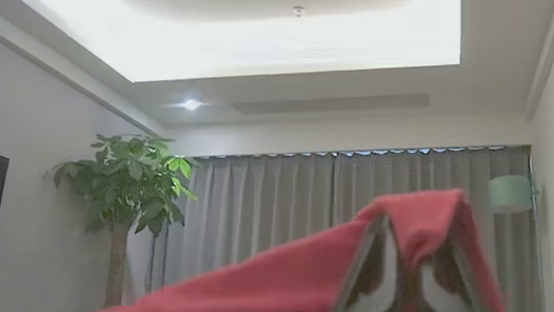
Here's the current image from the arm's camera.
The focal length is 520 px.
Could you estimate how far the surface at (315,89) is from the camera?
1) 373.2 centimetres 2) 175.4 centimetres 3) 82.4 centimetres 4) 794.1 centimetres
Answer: 1
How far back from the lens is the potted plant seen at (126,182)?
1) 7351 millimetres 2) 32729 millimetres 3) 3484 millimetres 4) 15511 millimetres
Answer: 3
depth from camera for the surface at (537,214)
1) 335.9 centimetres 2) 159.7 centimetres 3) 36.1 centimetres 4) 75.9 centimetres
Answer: 1
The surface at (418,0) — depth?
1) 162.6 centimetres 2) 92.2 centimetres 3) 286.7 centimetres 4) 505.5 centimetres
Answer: 3
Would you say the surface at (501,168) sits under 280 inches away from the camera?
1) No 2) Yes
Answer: 2
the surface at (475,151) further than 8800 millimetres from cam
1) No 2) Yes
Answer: 1
